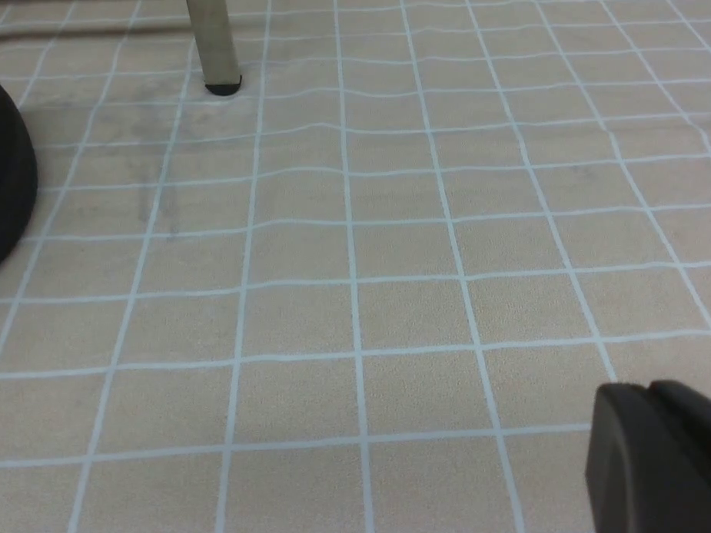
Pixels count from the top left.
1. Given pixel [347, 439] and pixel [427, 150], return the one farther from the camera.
Pixel [427, 150].
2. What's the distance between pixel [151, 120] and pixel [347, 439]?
24.3 centimetres.
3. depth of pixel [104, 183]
36.2 centimetres.
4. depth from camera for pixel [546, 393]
26.1 centimetres.
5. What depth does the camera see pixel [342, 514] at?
22.8 centimetres.
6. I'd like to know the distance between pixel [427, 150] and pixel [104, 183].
17.0 centimetres.
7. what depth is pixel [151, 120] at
40.4 centimetres.
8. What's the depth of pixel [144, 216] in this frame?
34.2 centimetres.
